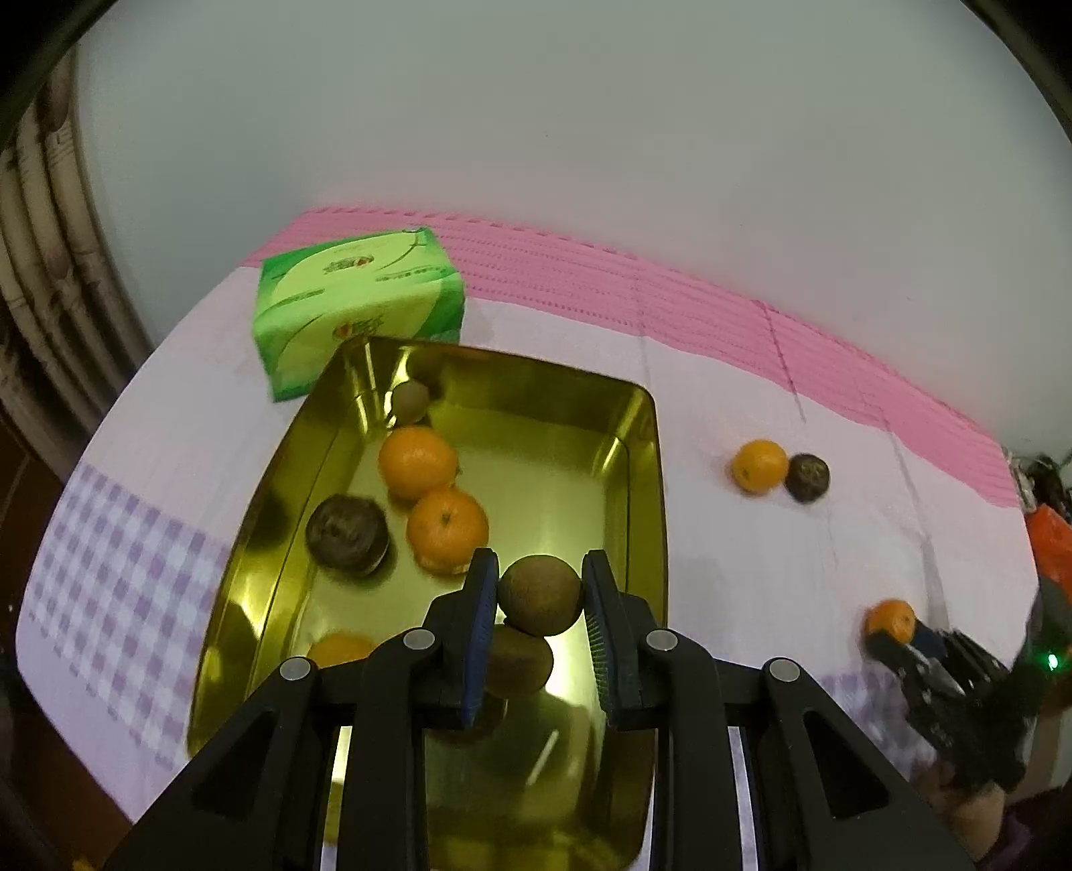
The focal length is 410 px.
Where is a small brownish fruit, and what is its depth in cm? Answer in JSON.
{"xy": [410, 400], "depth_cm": 22.8}
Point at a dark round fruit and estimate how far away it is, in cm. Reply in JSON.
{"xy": [348, 533], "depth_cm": 17.0}
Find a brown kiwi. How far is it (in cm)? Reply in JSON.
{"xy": [541, 595], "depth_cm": 10.5}
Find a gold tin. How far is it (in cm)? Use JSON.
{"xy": [642, 470], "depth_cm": 21.1}
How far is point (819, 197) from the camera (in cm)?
29.3
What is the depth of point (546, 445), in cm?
24.6
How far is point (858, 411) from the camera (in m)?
0.339
